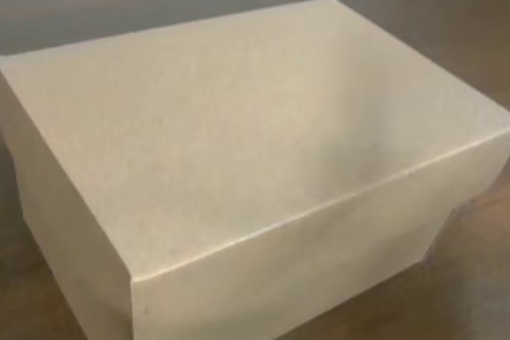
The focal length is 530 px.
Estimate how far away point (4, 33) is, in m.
0.436
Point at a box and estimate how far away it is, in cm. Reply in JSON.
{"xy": [252, 151], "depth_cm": 19.8}
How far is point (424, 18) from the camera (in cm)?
55.0
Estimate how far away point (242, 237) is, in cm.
16.9
